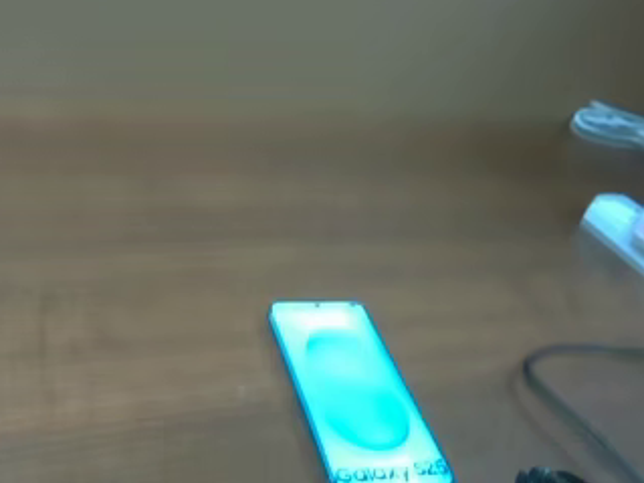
In camera coordinates, point (x=487, y=453) has a depth of 39 cm.
Seen from the camera, point (x=584, y=184) lies at a depth of 78 cm.
As the crow flies, point (x=529, y=370) to point (x=584, y=184) is 38 cm.
The range from the camera to point (x=378, y=265) is 52 cm.
Seen from the camera, point (x=529, y=370) lies at a depth of 47 cm.
From where the picture was taken, point (x=376, y=27) is about 72 cm away.
The Euclidean distance from point (x=487, y=453) to point (x=376, y=27) measures 48 cm.
